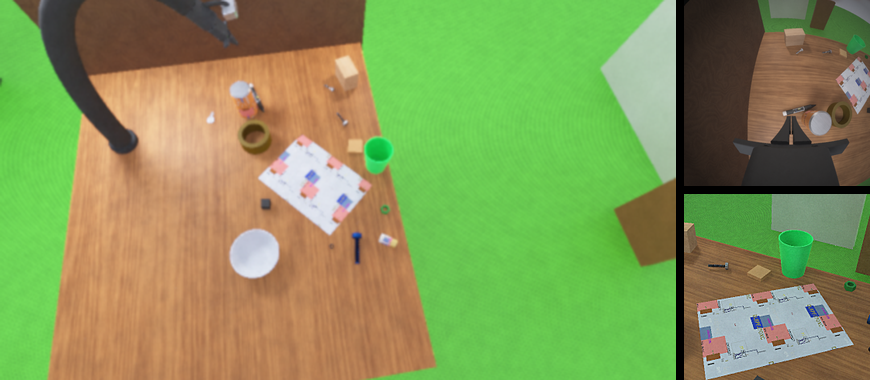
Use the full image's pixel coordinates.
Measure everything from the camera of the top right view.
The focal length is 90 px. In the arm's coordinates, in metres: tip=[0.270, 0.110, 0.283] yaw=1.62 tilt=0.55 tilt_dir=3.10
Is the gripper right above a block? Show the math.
Block: at (794, 36)
Spot straight below the gripper: (788, 112)
Gap right in the image ≈ 0.022 m
Gap up in the image ≈ 0.308 m
Image right, in the arm's axes = (cos(yaw), sin(yaw)) = (cos(1.62), sin(1.62)) = (-0.049, 0.999)
Image up, in the arm's axes = (-sin(yaw), cos(yaw)) = (-0.999, -0.049)
Move = gap right * image right + gap up * image up = 0.022 * (-0.049, 0.999) + 0.308 * (-0.999, -0.049) = (-0.309, 0.007) m
Goal = tip + move = (0.270, 0.110) + (-0.309, 0.007) = (-0.039, 0.117) m
Length of the move = sqrt((-0.309)^2 + 0.007^2) = 0.309 m
Lined up (within 0.02 m)? 0.309 >= 0.02, so no
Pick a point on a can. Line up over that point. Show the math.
Can: at (817, 121)
Spot straight below the gripper: (788, 112)
Gap right in the image ≈ 0.071 m
Gap up in the image ≈ -0.023 m
Image right, in the arm's axes = (cos(yaw), sin(yaw)) = (cos(1.62), sin(1.62)) = (-0.049, 0.999)
Image up, in the arm's axes = (-sin(yaw), cos(yaw)) = (-0.999, -0.049)
Move = gap right * image right + gap up * image up = 0.071 * (-0.049, 0.999) + (-0.023) * (-0.999, -0.049) = (0.019, 0.072) m
Goal = tip + move = (0.270, 0.110) + (0.019, 0.072) = (0.289, 0.182) m
Length of the move = sqrt(0.019^2 + 0.072^2) = 0.074 m
Lined up to begin with (within 0.02 m)? 0.074 >= 0.02, so no
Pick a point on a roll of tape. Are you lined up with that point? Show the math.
Roll of tape: at (846, 114)
Spot straight below the gripper: (788, 112)
Gap right in the image ≈ 0.245 m
Gap up in the image ≈ -0.016 m
Image right, in the arm's axes = (cos(yaw), sin(yaw)) = (cos(1.62), sin(1.62)) = (-0.049, 0.999)
Image up, in the arm's axes = (-sin(yaw), cos(yaw)) = (-0.999, -0.049)
Move = gap right * image right + gap up * image up = 0.245 * (-0.049, 0.999) + (-0.016) * (-0.999, -0.049) = (0.004, 0.246) m
Goal = tip + move = (0.270, 0.110) + (0.004, 0.246) = (0.274, 0.356) m
Length of the move = sqrt(0.004^2 + 0.246^2) = 0.246 m
Lined up (within 0.02 m)? 0.246 >= 0.02, so no
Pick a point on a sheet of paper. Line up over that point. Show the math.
Sheet of paper: at (856, 83)
Spot straight below the gripper: (788, 112)
Gap right in the image ≈ 0.357 m
Gap up in the image ≈ 0.132 m
Image right, in the arm's axes = (cos(yaw), sin(yaw)) = (cos(1.62), sin(1.62)) = (-0.049, 0.999)
Image up, in the arm's axes = (-sin(yaw), cos(yaw)) = (-0.999, -0.049)
Move = gap right * image right + gap up * image up = 0.357 * (-0.049, 0.999) + 0.132 * (-0.999, -0.049) = (-0.149, 0.350) m
Goal = tip + move = (0.270, 0.110) + (-0.149, 0.350) = (0.121, 0.460) m
Length of the move = sqrt((-0.149)^2 + 0.350^2) = 0.380 m
Lined up to begin with (within 0.02 m)? 0.380 >= 0.02, so no
